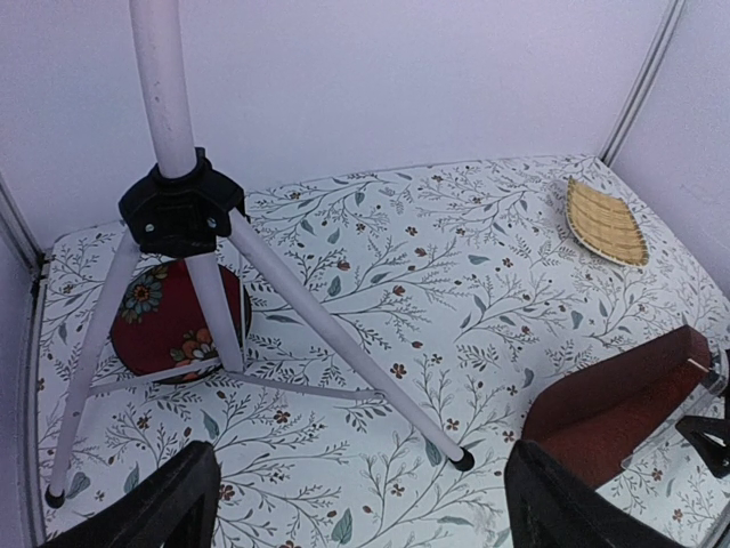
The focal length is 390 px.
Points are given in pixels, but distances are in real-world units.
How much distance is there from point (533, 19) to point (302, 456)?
668mm

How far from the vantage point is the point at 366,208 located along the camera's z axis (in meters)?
0.553

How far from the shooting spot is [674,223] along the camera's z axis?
0.692 m

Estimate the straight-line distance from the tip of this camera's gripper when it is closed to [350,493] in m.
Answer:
0.258

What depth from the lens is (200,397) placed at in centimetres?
34.4

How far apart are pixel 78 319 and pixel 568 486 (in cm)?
48.8

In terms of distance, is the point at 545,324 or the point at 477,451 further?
the point at 545,324

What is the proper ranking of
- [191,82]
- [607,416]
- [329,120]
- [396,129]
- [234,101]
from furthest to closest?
[396,129] → [329,120] → [234,101] → [191,82] → [607,416]

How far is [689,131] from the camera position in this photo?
1.965 feet

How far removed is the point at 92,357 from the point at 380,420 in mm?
260

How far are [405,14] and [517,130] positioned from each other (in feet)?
1.122

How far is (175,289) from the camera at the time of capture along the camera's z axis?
41.0cm

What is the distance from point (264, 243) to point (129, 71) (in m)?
0.337

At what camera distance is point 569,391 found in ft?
1.067

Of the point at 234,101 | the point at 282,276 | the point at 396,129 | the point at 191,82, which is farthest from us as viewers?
the point at 396,129

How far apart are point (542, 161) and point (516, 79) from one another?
22.1 cm

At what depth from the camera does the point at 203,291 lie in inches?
9.18

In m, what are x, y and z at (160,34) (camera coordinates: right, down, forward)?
(-0.075, -0.087, 0.113)

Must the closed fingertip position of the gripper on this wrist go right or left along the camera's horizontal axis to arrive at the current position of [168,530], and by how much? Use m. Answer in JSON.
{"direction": "left", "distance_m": 0.042}

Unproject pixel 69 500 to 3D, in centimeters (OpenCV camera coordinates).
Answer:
(-27.4, 21.6, 24.8)

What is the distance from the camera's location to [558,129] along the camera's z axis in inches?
27.64

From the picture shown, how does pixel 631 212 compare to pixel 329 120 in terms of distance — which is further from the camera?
pixel 631 212

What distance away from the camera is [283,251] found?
1.573 ft

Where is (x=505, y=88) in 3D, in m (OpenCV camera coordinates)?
(0.244, -0.304, 0.577)

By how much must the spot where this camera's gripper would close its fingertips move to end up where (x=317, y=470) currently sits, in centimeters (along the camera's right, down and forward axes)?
(-3.9, 12.9, 22.2)

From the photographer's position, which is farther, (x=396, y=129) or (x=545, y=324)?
(x=396, y=129)

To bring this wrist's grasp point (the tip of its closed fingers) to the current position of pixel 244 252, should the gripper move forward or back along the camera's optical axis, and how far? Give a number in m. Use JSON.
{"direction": "forward", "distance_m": 0.093}
